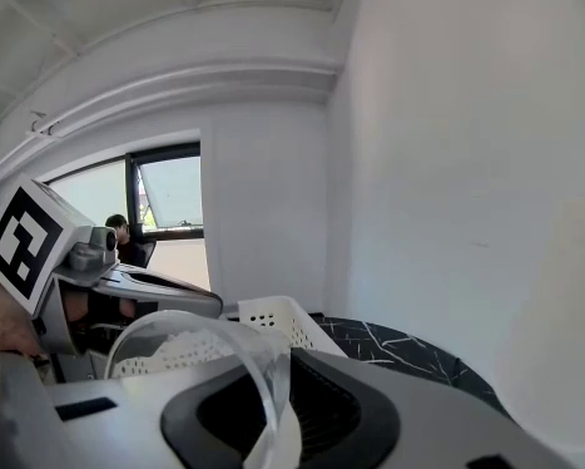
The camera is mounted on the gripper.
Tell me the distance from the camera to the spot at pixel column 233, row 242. About 1.58m
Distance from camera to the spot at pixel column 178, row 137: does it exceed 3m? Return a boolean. False
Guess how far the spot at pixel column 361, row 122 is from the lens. About 0.91m
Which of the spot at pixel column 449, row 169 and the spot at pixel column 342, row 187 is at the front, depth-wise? The spot at pixel column 449, row 169
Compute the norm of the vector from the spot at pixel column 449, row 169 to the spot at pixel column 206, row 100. About 1.75m
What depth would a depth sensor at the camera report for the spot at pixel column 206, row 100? About 1.36m
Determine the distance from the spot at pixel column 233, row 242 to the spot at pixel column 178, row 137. About 1.10m
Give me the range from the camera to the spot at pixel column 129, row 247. About 1.47m
